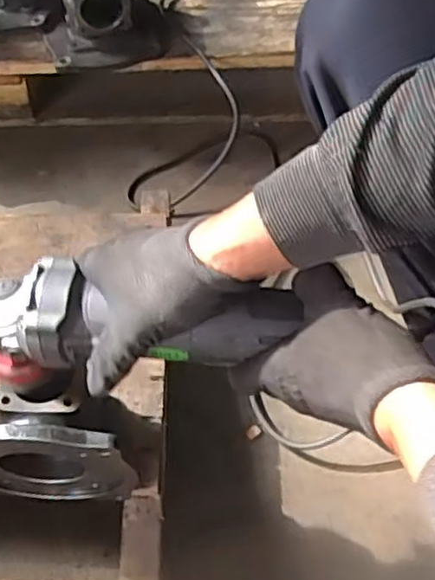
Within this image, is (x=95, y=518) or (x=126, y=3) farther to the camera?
(x=126, y=3)

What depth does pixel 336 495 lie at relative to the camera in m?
0.730

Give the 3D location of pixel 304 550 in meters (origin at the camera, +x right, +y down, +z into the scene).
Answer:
(0.083, 0.255, 0.705)

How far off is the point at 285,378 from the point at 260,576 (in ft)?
1.129

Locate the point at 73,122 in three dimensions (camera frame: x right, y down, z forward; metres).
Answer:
(-0.211, -0.245, 0.980)

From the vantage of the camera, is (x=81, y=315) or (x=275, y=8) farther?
(x=275, y=8)

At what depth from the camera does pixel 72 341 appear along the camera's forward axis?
47.6 cm

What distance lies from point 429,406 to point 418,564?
391 mm

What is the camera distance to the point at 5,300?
19.50 inches

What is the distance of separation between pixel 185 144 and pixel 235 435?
43.6cm

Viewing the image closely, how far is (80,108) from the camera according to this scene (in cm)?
96.0

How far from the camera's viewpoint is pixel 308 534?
711 millimetres

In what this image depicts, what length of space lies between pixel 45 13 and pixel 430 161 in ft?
2.180

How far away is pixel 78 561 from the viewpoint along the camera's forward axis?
0.689 meters

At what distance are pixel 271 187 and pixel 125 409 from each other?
327 millimetres

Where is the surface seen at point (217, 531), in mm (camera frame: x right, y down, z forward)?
(-1, 246, 718)

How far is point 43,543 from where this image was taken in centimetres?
69.8

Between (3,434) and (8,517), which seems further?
(8,517)

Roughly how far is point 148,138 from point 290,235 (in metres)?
0.631

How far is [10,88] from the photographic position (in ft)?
2.987

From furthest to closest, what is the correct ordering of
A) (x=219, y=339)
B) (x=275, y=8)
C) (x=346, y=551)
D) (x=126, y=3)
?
(x=275, y=8) → (x=126, y=3) → (x=346, y=551) → (x=219, y=339)

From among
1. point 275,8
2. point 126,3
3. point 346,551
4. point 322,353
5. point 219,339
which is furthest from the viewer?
point 275,8

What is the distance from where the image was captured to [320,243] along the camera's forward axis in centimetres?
40.7
